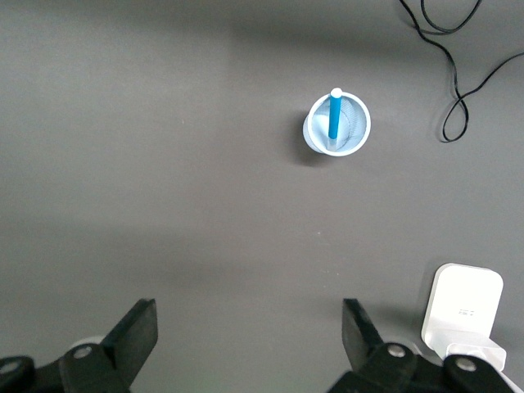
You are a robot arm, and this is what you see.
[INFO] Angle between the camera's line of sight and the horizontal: 82 deg
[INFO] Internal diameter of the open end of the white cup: 8.2 centimetres
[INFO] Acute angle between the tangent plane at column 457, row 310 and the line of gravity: 89 deg
